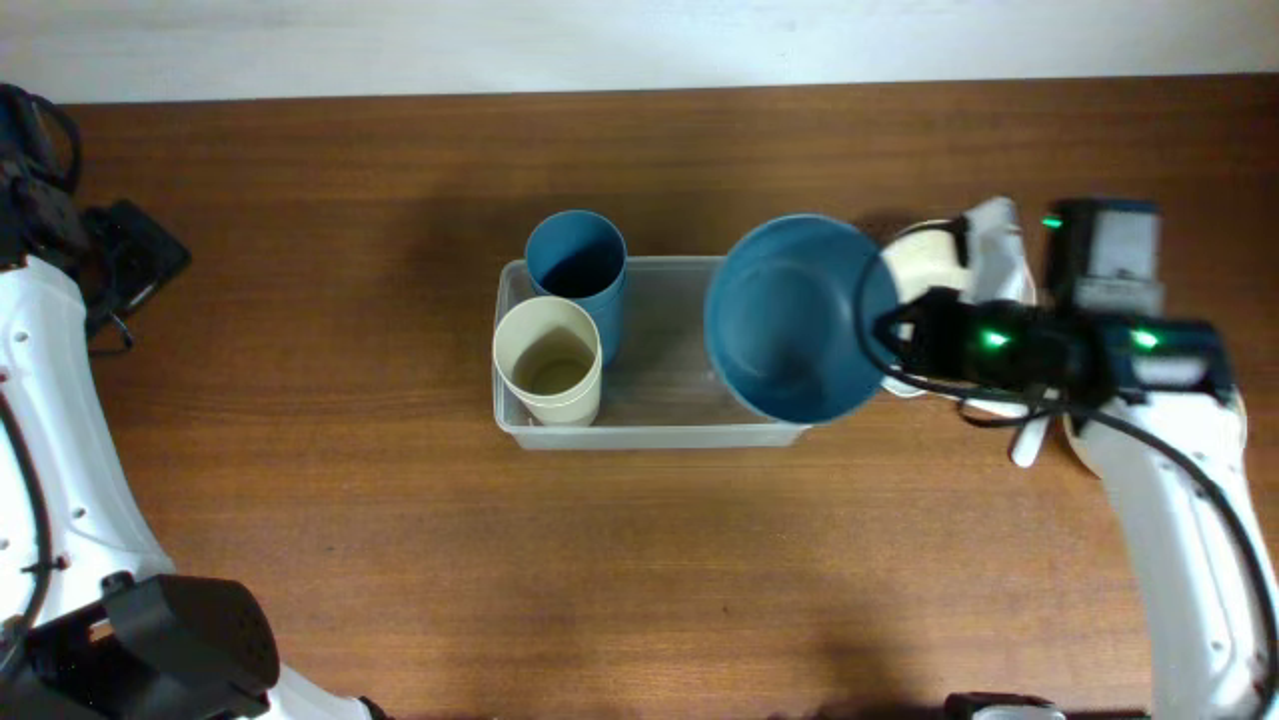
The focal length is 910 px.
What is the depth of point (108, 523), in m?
0.424
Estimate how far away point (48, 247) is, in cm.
47.8
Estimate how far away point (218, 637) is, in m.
0.442
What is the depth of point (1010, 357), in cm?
62.6
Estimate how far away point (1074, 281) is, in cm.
58.3
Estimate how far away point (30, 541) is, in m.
0.414
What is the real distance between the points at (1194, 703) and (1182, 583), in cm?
5.6
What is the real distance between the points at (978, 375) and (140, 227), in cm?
61.9
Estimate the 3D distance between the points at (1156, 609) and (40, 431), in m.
0.553
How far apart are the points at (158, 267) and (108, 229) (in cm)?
4.1
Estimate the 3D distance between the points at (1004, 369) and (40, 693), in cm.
58.4
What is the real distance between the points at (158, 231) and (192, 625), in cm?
36.3
